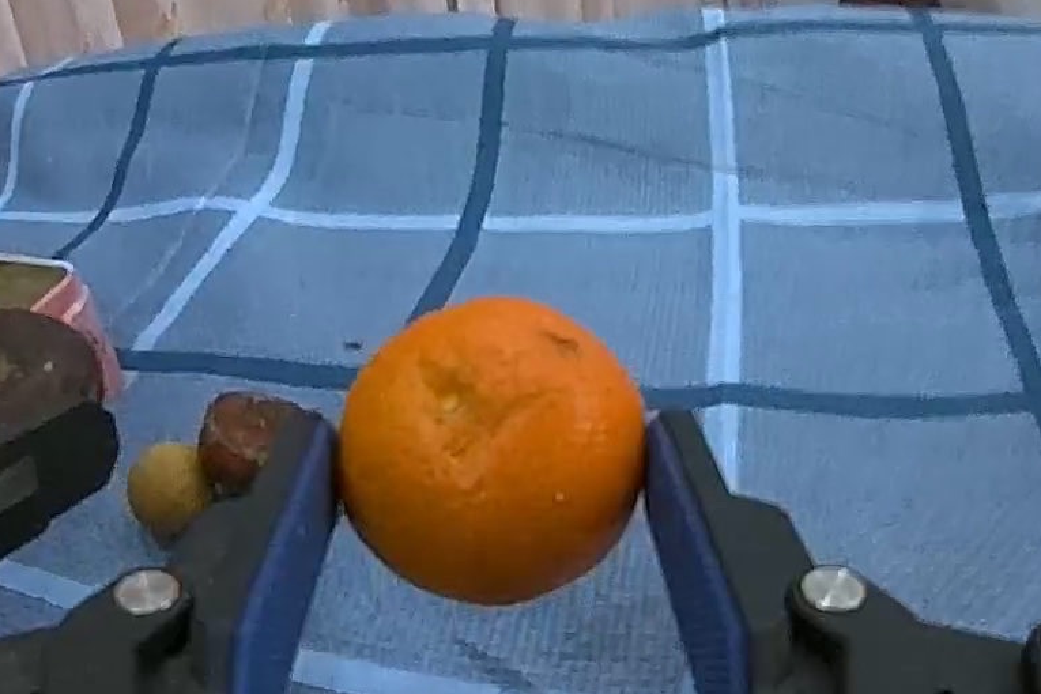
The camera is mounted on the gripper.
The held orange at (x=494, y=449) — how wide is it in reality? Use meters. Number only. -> 0.044
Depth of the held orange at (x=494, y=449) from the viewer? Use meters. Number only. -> 0.104
